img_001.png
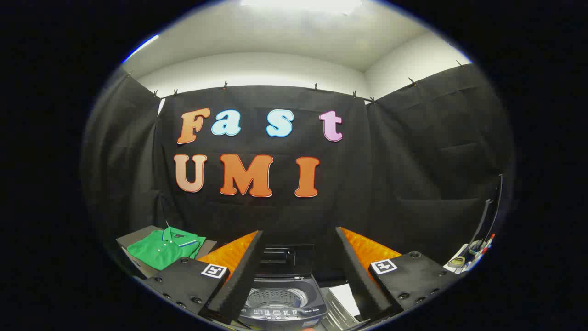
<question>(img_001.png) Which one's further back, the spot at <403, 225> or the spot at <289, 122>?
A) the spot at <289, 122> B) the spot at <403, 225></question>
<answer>A</answer>
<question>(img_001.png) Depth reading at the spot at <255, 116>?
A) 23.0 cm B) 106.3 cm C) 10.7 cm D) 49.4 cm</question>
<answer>B</answer>
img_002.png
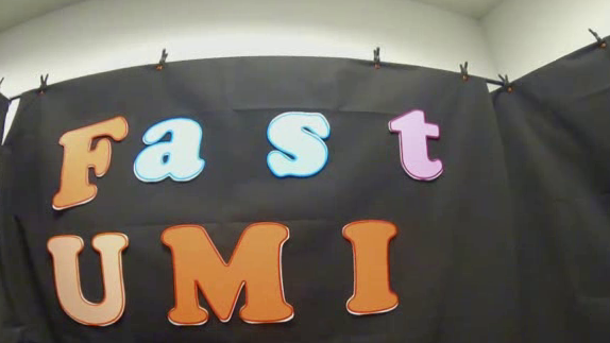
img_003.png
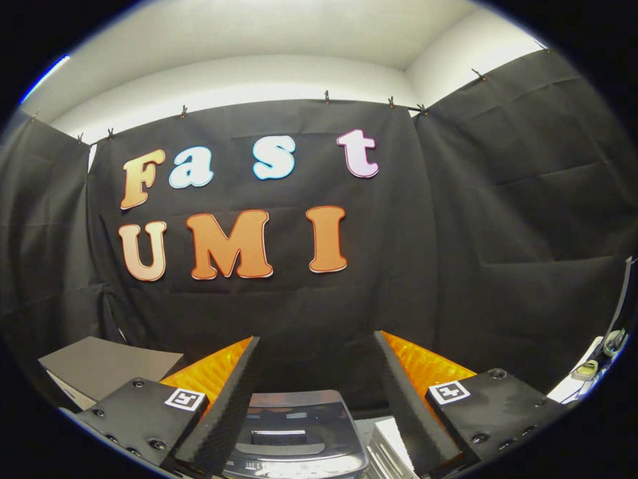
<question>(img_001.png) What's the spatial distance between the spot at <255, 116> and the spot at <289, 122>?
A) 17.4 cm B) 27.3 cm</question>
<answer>B</answer>
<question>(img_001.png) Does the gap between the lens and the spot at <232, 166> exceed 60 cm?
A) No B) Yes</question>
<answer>B</answer>
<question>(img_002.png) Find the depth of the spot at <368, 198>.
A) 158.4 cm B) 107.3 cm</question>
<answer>B</answer>
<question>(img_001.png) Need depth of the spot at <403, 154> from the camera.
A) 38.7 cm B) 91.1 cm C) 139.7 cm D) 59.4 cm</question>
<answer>B</answer>
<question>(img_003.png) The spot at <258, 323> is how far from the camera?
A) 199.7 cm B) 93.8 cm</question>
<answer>B</answer>
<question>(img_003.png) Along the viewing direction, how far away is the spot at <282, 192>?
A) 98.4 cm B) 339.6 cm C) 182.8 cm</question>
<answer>A</answer>
